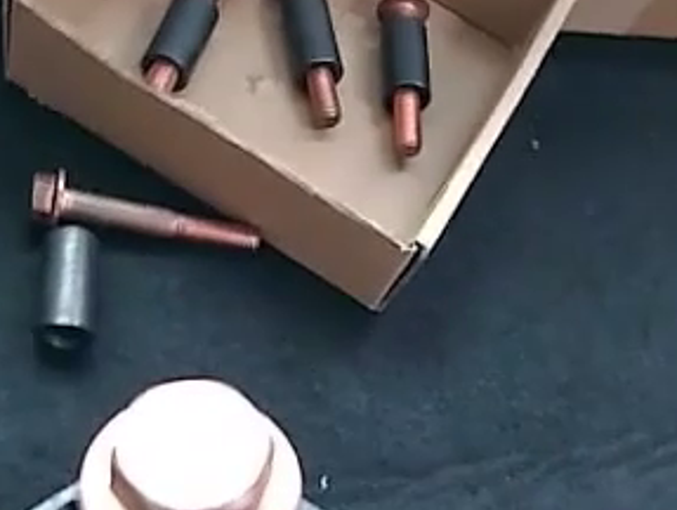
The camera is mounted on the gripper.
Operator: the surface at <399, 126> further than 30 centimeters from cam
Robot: Yes.
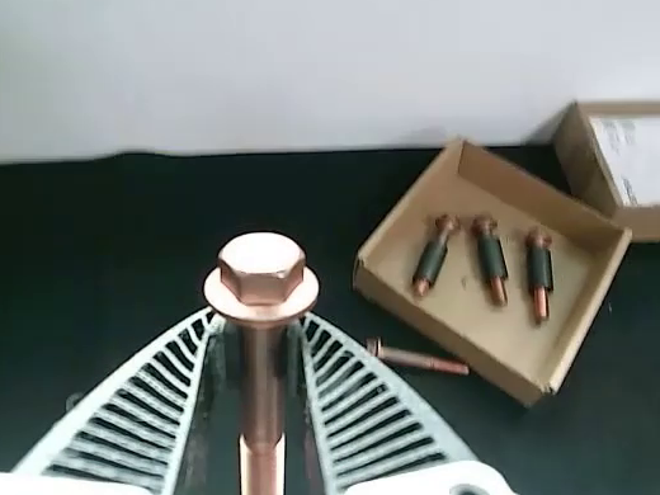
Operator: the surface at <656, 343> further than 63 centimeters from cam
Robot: No.
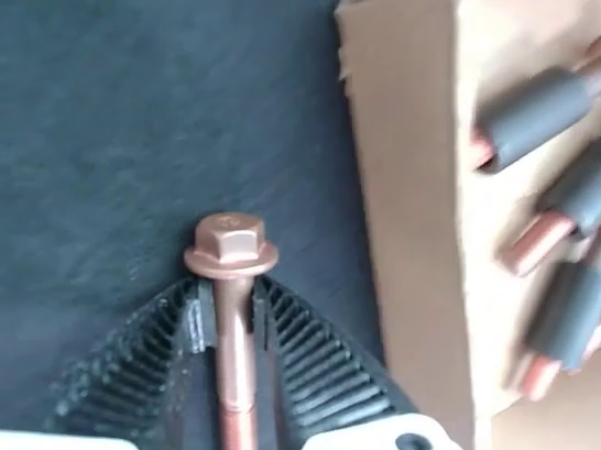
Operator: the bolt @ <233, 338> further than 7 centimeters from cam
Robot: Yes.
